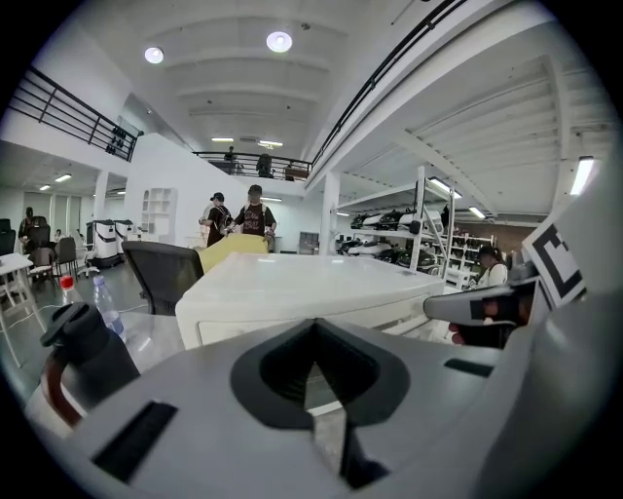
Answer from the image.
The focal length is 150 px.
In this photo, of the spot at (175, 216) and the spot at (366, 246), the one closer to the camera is the spot at (366, 246).
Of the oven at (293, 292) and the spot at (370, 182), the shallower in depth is the oven at (293, 292).
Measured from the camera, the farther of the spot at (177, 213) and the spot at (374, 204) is the spot at (177, 213).
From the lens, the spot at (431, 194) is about 1.16 m away.
